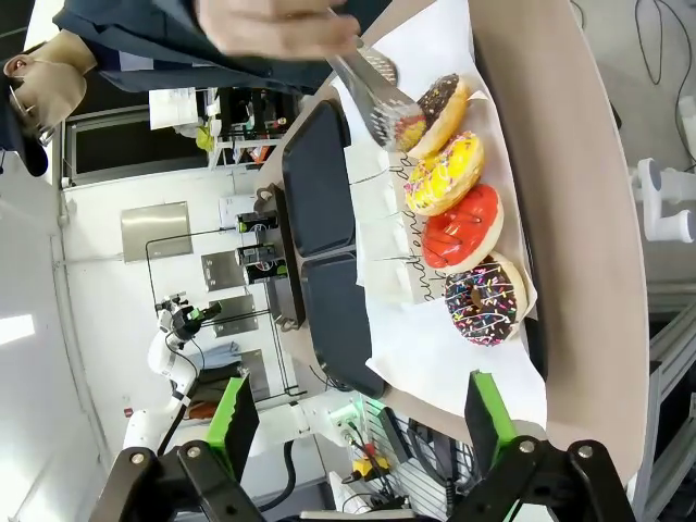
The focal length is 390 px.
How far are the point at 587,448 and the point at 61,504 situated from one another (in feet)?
13.456

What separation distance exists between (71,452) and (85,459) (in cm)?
28.4

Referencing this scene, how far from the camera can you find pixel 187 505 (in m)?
0.088

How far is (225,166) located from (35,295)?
2557 mm

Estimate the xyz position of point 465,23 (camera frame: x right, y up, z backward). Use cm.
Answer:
(11.0, 23.1, -31.0)

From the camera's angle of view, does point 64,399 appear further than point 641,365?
Yes

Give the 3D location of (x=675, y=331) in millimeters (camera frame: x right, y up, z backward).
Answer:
(385, -73, -345)

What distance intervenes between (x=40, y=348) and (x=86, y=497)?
158.9cm

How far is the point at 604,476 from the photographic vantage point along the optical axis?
73 mm

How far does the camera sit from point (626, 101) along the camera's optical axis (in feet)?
2.992

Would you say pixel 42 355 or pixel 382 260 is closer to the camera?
pixel 382 260

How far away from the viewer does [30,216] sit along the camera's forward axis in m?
2.956

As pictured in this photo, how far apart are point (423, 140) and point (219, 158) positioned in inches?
141.66

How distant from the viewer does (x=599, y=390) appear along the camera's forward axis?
27.9 centimetres

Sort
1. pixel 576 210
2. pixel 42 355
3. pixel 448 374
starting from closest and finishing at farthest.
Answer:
pixel 576 210 → pixel 448 374 → pixel 42 355

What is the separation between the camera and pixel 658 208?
1.543ft

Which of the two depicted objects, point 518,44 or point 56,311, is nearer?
point 518,44

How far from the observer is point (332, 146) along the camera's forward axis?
675mm

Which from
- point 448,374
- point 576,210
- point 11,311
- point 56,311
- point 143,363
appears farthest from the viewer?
point 143,363

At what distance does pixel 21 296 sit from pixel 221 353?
2.326m

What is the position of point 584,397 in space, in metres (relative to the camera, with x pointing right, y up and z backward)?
(0.210, -0.115, -0.294)

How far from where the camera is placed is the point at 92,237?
3.732 metres

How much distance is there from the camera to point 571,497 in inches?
3.20
